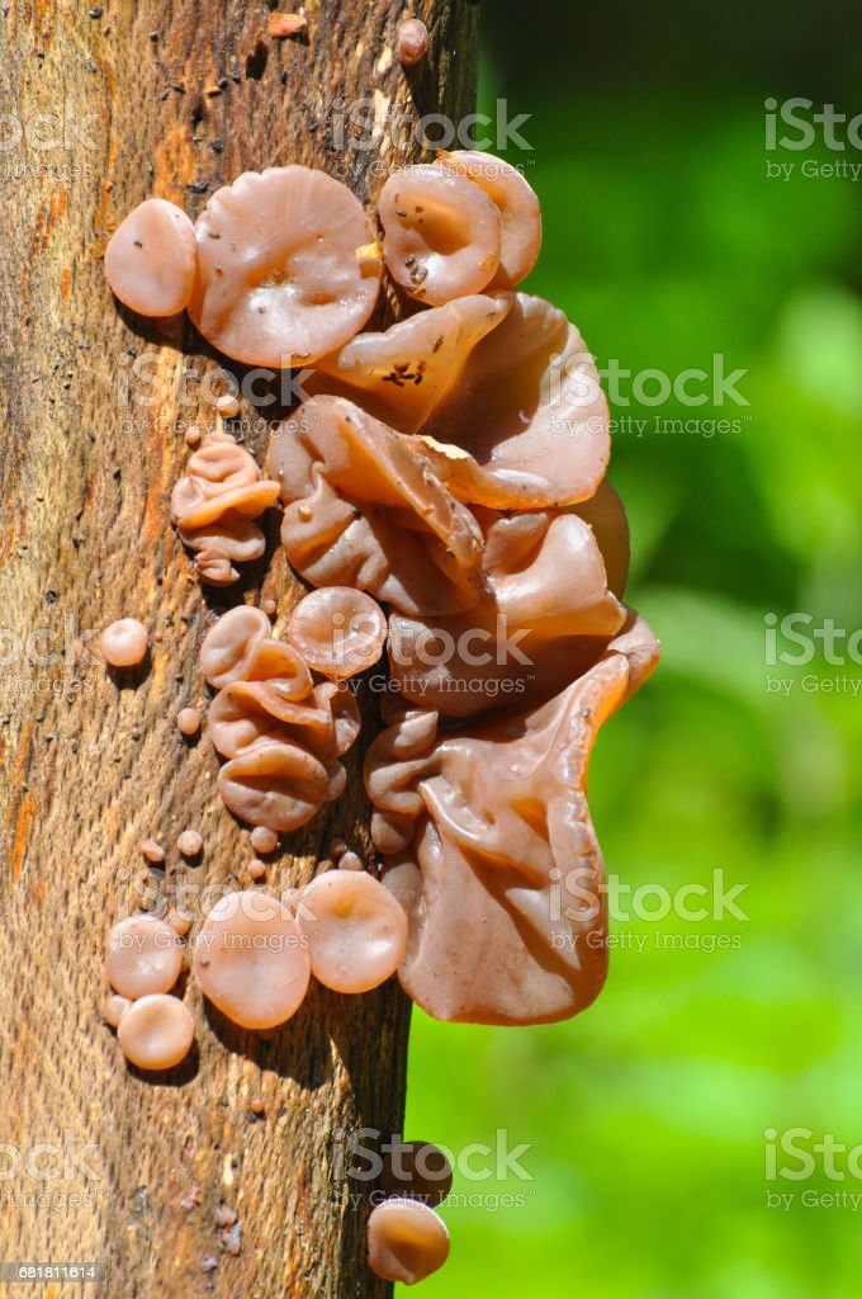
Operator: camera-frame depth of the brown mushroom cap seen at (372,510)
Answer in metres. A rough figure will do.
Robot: 0.32 m
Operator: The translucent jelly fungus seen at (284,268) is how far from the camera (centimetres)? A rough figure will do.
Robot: 31 cm
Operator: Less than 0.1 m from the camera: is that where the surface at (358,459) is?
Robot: No
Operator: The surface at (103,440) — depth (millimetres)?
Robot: 307 mm
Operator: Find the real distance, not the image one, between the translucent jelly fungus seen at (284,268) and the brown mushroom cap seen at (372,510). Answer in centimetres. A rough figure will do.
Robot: 4 cm
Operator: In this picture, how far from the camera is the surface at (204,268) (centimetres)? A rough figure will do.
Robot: 31 cm
